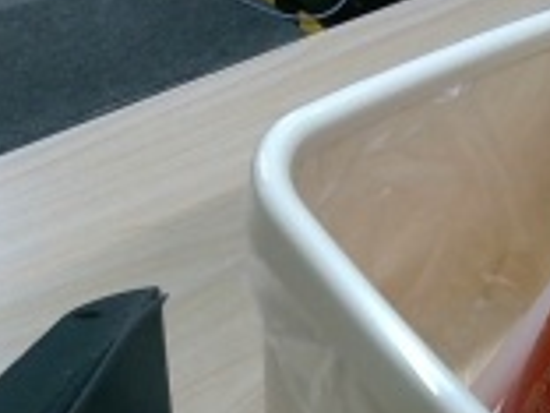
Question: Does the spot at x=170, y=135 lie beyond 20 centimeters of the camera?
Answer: Yep.

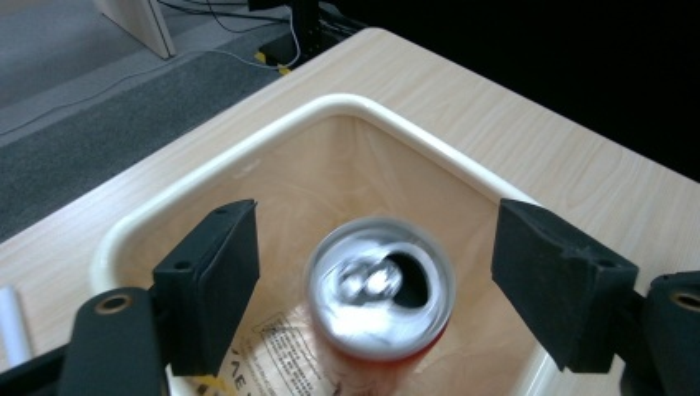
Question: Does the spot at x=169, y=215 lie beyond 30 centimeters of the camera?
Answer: Nope.

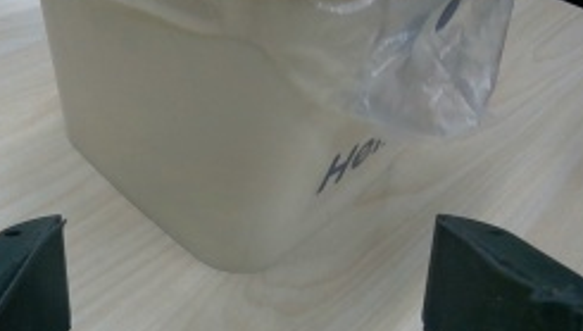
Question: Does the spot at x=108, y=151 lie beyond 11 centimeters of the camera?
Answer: Yep.

